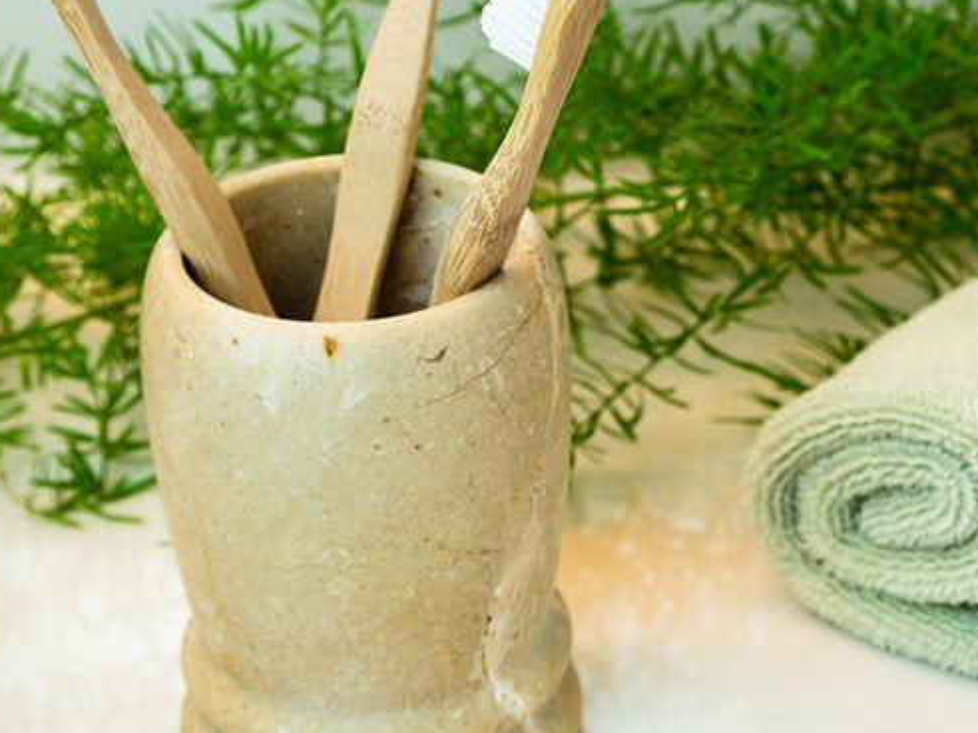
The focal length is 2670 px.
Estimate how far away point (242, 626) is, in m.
0.502
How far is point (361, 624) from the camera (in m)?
0.492
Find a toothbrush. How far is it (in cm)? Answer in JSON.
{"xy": [403, 32], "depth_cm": 51.6}
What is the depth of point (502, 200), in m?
0.473
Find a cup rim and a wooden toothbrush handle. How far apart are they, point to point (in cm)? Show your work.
Cup rim: pixel (347, 325), depth: about 47.1 cm
Wooden toothbrush handle: pixel (134, 104), depth: about 48.2 cm
Gap in the image plane: about 5.5 cm
Depth gap = 48.2 - 47.1 = 1.1 cm
Distance = sqrt(gap in the image plane^2 + depth gap^2) = sqrt(5.5^2 + 1.1^2) = 5.6 cm
